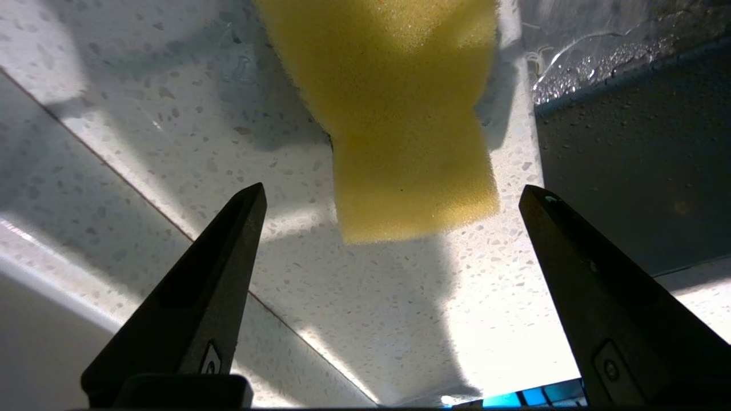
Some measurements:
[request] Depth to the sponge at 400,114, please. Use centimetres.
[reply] around 12.2 centimeters
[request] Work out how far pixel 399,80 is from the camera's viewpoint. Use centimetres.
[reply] around 11.4 centimeters
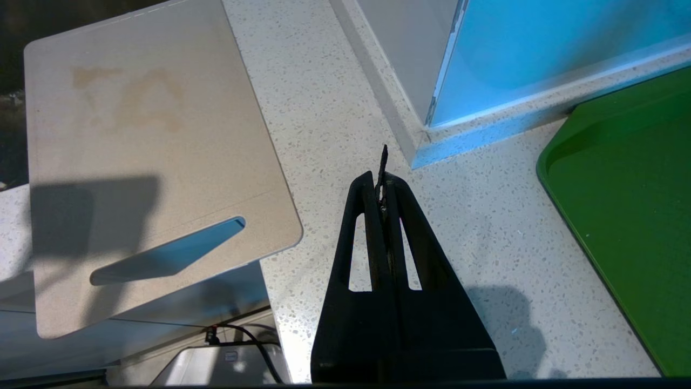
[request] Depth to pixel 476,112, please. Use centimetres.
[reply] around 33.3 centimeters
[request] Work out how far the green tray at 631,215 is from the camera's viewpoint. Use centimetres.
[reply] around 33.1 centimeters
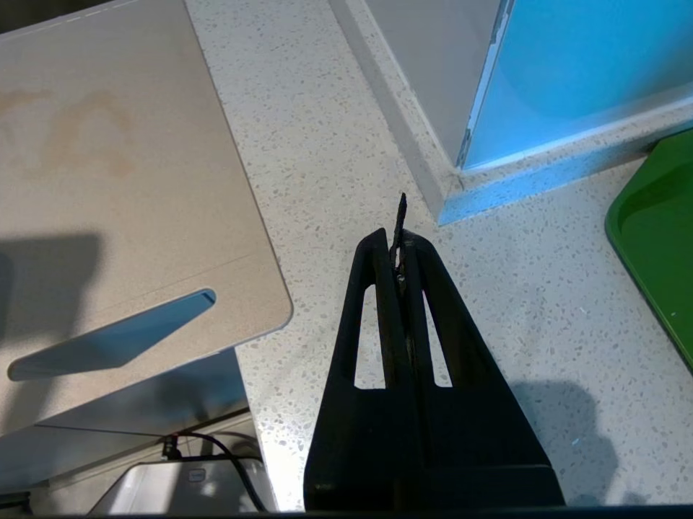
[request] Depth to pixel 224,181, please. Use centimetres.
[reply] around 37.8 centimeters
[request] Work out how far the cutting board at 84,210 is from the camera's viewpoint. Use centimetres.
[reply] around 37.0 centimeters
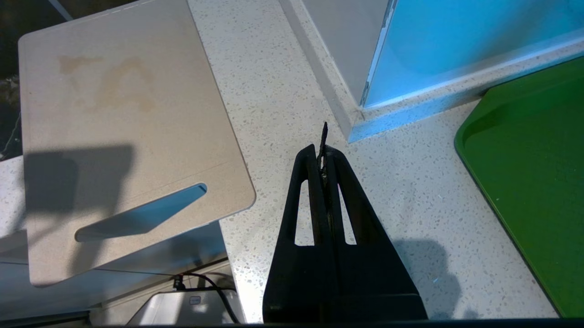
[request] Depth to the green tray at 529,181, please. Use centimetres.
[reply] around 33.0 centimeters
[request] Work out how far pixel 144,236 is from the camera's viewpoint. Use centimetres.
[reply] around 31.8 centimeters
